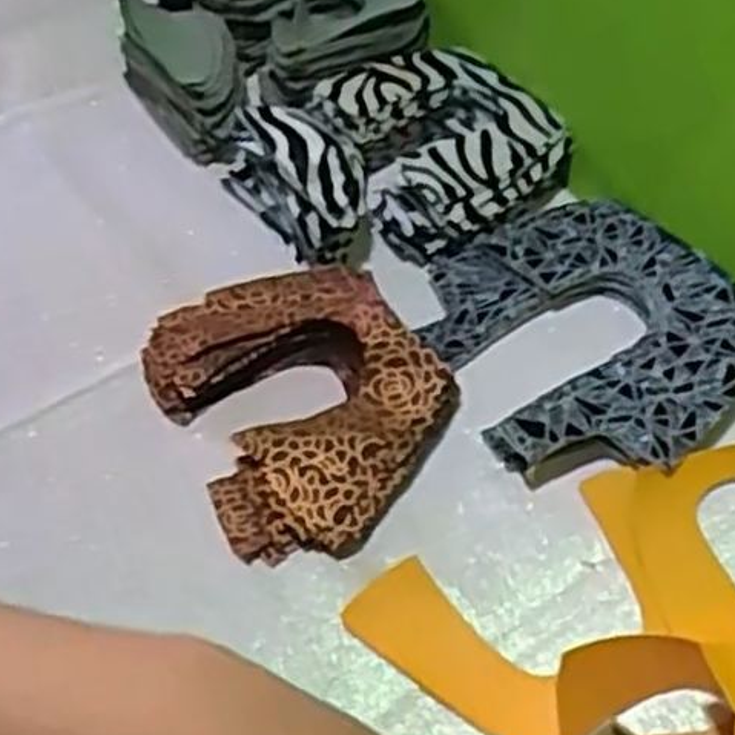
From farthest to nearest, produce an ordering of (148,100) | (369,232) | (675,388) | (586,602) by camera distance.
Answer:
(148,100) > (369,232) > (675,388) > (586,602)

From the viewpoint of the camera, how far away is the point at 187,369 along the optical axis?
0.665 meters

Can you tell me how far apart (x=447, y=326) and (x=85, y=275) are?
0.798ft

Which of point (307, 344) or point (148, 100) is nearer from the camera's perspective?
point (307, 344)

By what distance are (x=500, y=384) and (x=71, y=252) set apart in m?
0.304

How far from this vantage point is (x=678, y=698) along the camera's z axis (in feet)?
1.832

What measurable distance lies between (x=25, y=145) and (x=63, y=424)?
27.2 cm

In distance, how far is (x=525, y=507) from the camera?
2.086 feet

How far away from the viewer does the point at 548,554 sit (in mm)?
617

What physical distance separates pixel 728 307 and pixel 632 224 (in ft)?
0.283

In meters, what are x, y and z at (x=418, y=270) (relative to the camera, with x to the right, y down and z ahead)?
(0.034, -0.064, 0.749)

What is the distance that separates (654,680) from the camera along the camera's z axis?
554mm

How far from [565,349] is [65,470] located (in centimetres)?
30.1

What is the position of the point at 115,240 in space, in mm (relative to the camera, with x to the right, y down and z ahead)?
(-169, -87, 782)

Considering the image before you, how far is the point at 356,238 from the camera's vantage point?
765 mm

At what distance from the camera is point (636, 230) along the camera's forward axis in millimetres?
730

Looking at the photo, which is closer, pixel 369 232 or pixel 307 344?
pixel 307 344

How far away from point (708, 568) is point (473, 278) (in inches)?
9.22

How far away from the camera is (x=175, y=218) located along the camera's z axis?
2.587 feet

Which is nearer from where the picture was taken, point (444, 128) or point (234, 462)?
point (234, 462)

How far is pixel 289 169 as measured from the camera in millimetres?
734

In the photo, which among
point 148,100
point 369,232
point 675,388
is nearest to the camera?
point 675,388

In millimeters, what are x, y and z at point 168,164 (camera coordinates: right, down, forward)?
(-143, -147, 829)
